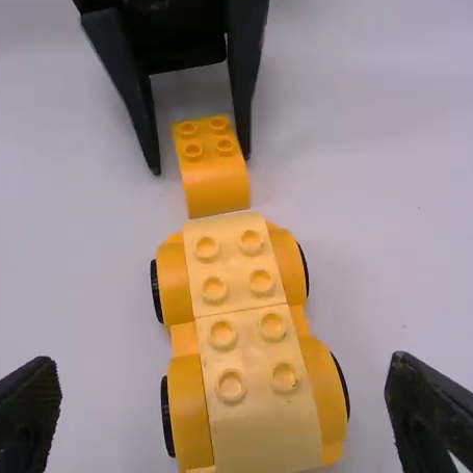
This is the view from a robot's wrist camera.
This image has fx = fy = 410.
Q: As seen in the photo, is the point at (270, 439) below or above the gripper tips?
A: Below.
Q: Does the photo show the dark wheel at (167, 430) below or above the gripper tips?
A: Below.
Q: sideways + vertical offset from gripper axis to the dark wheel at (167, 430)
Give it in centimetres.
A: 1.7 cm to the left, 3.9 cm down.
